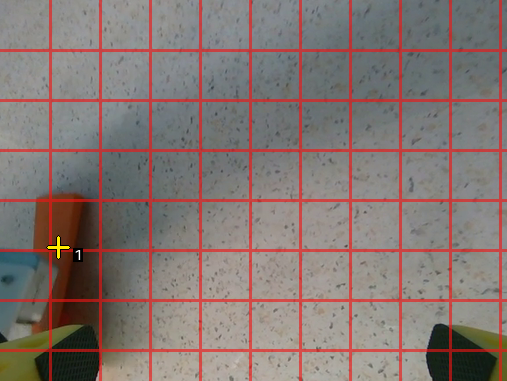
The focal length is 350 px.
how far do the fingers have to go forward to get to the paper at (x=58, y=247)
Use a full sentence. In the gripper's forward direction, the gap from the tips to the paper at (x=58, y=247) measures 7.3 in.
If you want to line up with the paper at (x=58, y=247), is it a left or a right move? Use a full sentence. Relative to my fingers, the paper at (x=58, y=247) is on my left.
